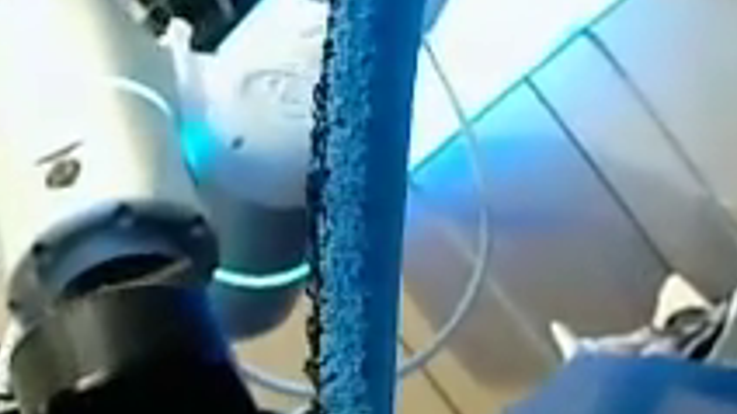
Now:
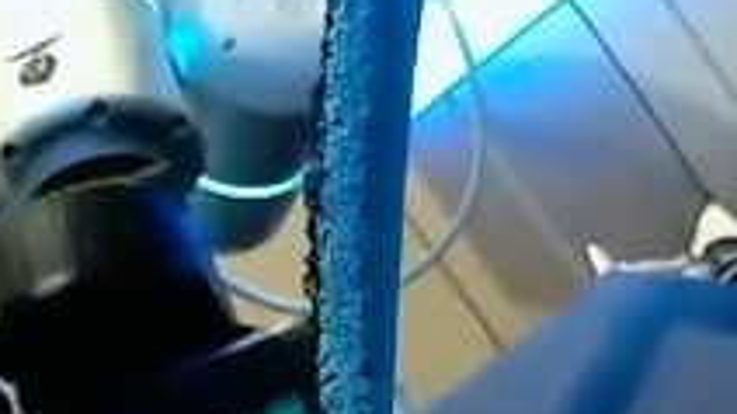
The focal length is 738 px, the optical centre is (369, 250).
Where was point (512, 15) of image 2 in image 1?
[471, 97]
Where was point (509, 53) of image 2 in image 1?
[469, 135]
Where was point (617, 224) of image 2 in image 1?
[579, 300]
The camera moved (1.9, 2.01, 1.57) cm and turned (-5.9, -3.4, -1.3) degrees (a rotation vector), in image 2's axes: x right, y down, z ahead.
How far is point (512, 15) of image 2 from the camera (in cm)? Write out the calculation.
Match in image 1: (471, 97)
Lens distortion: too large to triangulate
Depth ≈ 176.6 cm
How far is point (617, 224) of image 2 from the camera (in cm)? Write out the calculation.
Match in image 1: (579, 300)
Lens distortion: too large to triangulate
Depth ≈ 210.0 cm
